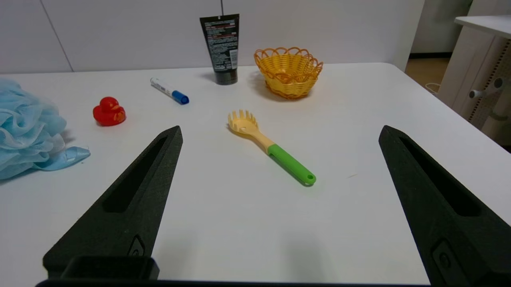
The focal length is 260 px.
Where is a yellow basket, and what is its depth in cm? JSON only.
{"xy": [290, 68], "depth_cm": 53.5}
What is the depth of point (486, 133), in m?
1.072
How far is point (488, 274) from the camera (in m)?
0.063
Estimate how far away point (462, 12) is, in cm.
301.4
